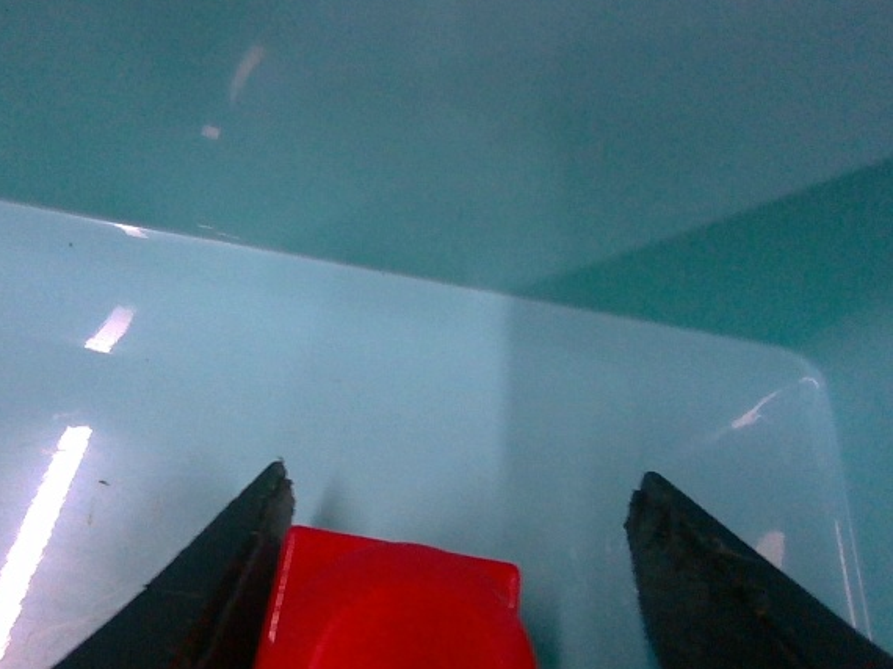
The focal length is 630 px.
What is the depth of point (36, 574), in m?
0.106
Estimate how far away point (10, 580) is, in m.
0.105
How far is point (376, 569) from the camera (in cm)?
7.7
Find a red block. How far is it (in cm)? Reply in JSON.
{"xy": [394, 618], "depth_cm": 7.1}
